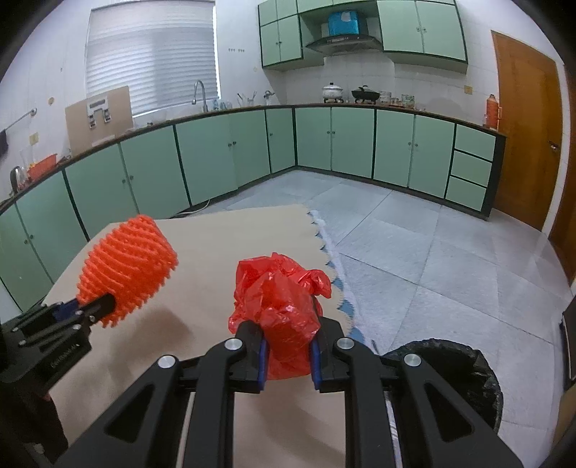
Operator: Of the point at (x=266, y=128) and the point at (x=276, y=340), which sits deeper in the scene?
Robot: point at (x=266, y=128)
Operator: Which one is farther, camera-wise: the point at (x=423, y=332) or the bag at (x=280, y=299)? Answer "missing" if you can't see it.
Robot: point at (x=423, y=332)
